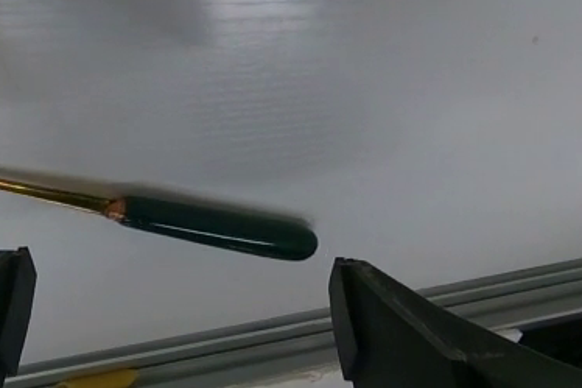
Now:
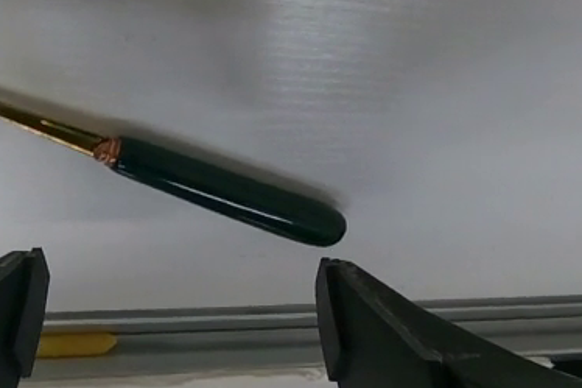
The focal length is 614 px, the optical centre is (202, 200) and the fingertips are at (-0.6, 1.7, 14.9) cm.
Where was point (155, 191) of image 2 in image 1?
[157, 236]
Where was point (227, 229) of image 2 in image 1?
[221, 259]
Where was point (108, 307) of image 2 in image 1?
[125, 344]
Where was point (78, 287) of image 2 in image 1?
[98, 330]
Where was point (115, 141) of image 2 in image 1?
[121, 200]
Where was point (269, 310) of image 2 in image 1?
[270, 324]
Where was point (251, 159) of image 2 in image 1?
[232, 198]
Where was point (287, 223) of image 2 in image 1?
[269, 246]
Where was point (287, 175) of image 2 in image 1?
[264, 205]
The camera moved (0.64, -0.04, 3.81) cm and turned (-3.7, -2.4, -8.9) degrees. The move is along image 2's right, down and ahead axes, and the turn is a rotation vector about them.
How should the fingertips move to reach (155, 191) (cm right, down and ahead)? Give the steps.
Same point in image 1: (157, 236)
Lens distortion: small
Corrected for the turn = (157, 236) rotated by (3.7, 2.4, 8.9) degrees = (181, 191)
Disparity in x = 181 - 155 = 26 px
Pixels from centre = 181 - 202 = -21 px
Depth = (focal length * move right - pixels from centre * move ahead) / disparity = (614 * 0.64 - (-21) * 3.81) / 26 = (392.96 - (-80.01)) / 26 = 472.97 / 26 = 18.2 cm
Right of the camera = (x - centre x) * depth / focal length = (155 - 202) * 18.2 / 614 = -1.4 cm
Down from the camera = (y - centre y) * depth / focal length = (191 - 200) * 18.2 / 614 = -0.3 cm
Offset = (right, down, depth) - fingertips = (-1.4, -0.3, 18.2) - (-0.6, 1.7, 14.9) = (-0.8, -2.0, 3.3) cm
Would the fingertips close on that exact spot? no
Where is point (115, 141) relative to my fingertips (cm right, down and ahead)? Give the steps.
Same point in image 1: (121, 200)
Lens distortion: small
Corrected for the turn = (121, 200) rotated by (3.7, 2.4, 8.9) degrees = (151, 150)
Disparity in x = 151 - 115 = 36 px
Pixels from centre = 151 - 202 = -51 px
Depth = (focal length * move right - pixels from centre * move ahead) / disparity = (614 * 0.64 - (-51) * 3.81) / 36 = (392.96 - (-194.31)) / 36 = 587.27 / 36 = 16.3 cm
Right of the camera = (x - centre x) * depth / focal length = (115 - 202) * 16.3 / 614 = -2.3 cm
Down from the camera = (y - centre y) * depth / focal length = (141 - 200) * 16.3 / 614 = -1.6 cm
Offset = (right, down, depth) - fingertips = (-2.3, -1.6, 16.3) - (-0.6, 1.7, 14.9) = (-1.7, -3.3, 1.4) cm
Would the fingertips close on that exact spot? no
